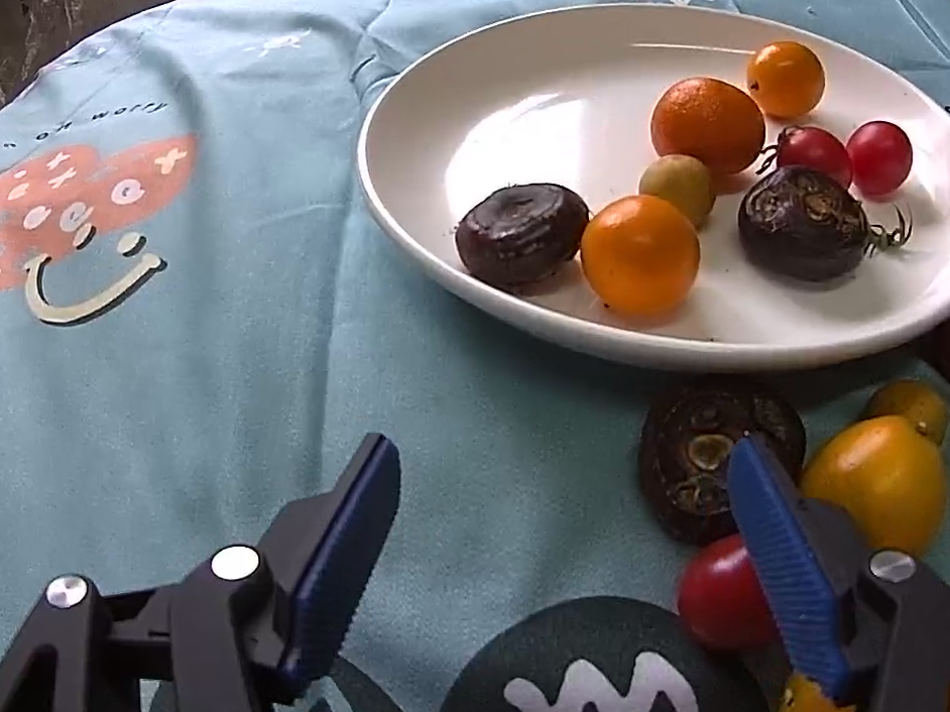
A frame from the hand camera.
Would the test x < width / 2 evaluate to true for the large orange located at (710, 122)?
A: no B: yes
A
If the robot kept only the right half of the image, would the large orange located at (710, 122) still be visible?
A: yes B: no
A
